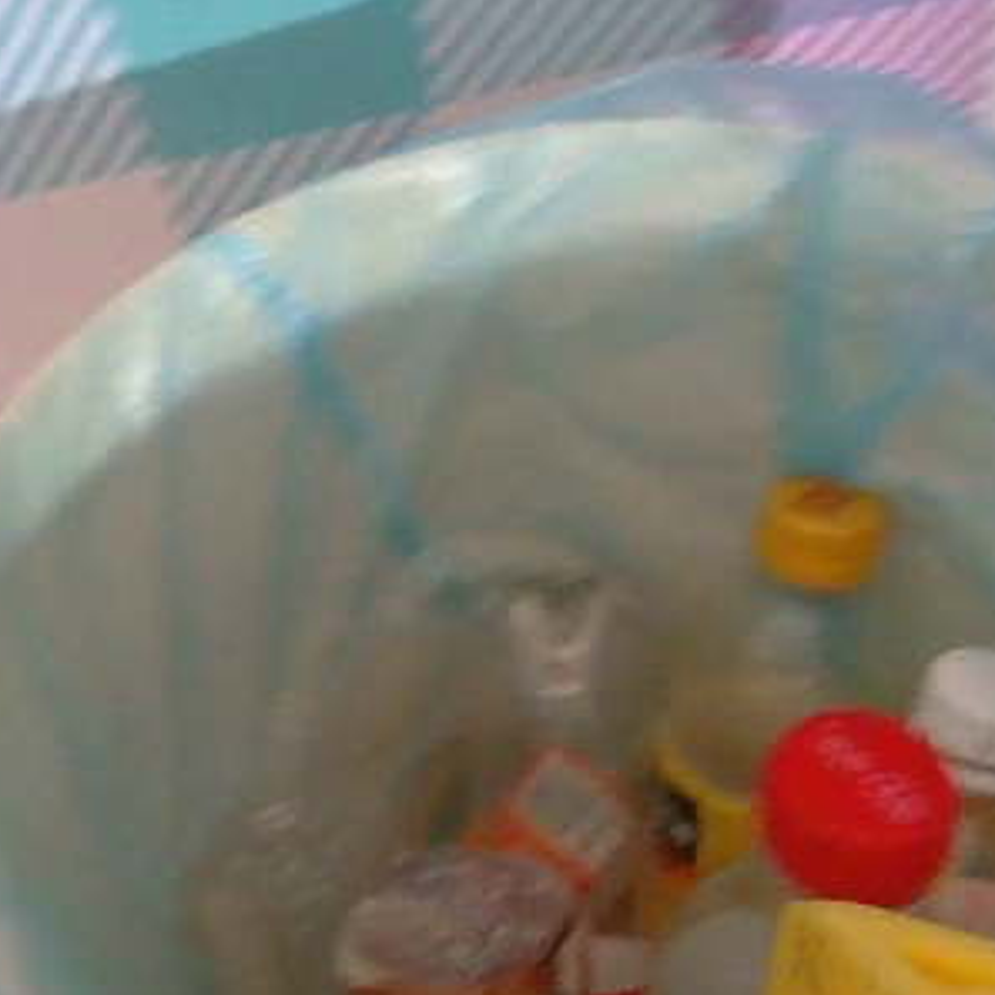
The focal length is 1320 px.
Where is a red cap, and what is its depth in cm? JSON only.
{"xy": [859, 805], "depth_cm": 19.4}
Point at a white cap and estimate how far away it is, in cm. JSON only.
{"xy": [986, 711], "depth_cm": 29.3}
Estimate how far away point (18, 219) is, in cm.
42.2
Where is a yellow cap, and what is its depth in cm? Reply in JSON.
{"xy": [815, 534], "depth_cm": 33.5}
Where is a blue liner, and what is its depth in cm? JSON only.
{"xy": [88, 443], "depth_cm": 29.8}
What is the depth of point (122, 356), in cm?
30.1
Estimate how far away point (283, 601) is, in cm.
37.4
